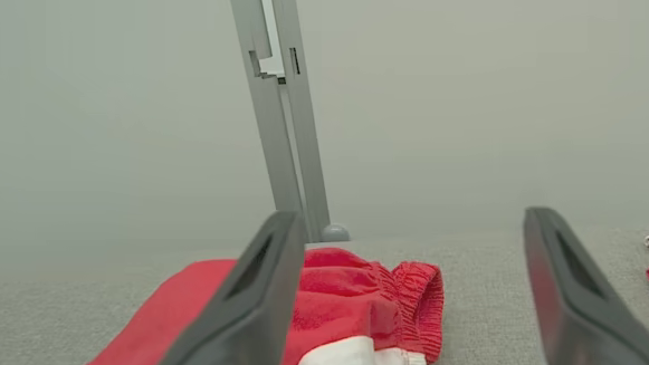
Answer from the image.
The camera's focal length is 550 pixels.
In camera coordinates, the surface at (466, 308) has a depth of 37cm.
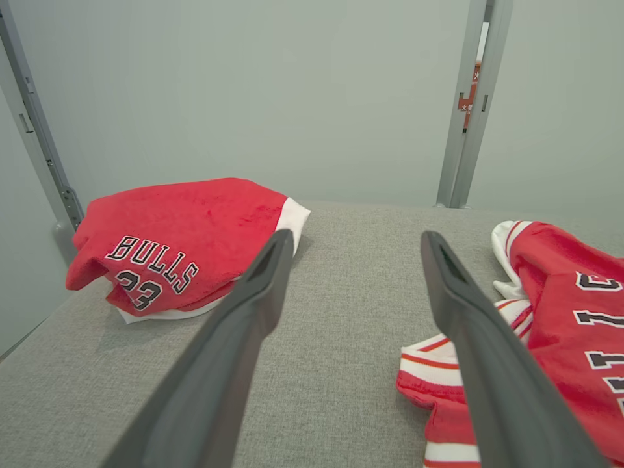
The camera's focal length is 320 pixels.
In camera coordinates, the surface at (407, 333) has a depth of 25cm.
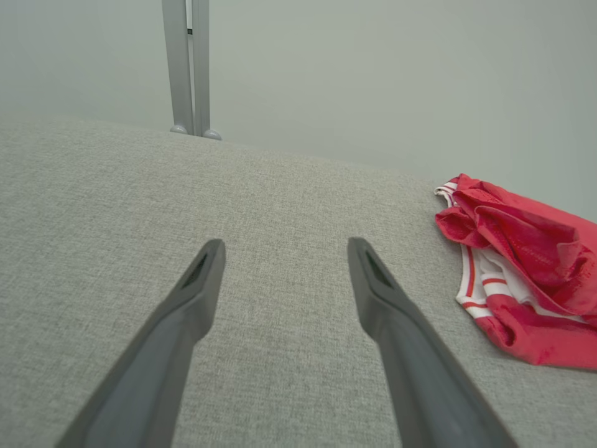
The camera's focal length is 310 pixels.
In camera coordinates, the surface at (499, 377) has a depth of 17cm.
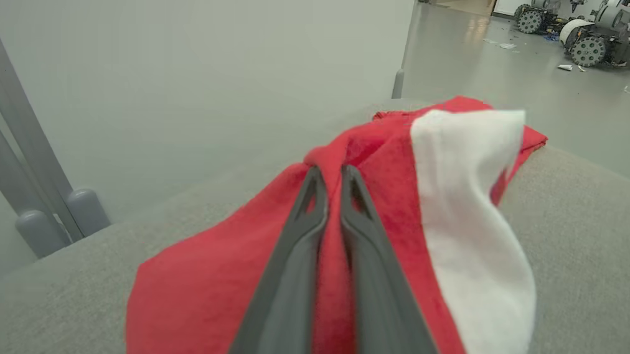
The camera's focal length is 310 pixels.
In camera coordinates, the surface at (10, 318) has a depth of 20cm.
